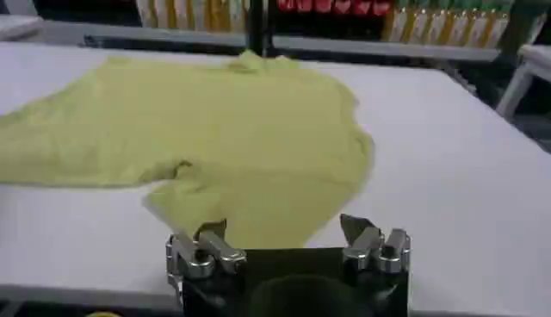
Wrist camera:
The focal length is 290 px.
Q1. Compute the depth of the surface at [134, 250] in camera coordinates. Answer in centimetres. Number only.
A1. 24.8

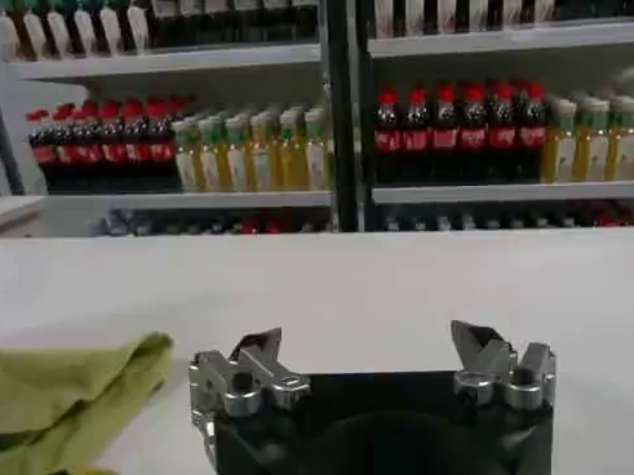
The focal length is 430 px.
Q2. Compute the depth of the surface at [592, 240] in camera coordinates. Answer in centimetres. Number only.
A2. 54.2

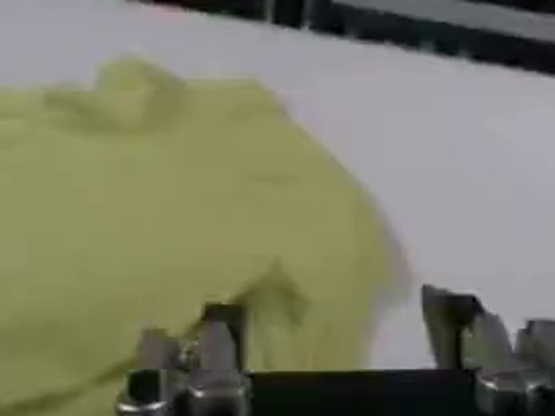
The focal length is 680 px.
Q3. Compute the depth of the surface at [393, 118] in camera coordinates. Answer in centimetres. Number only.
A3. 55.6

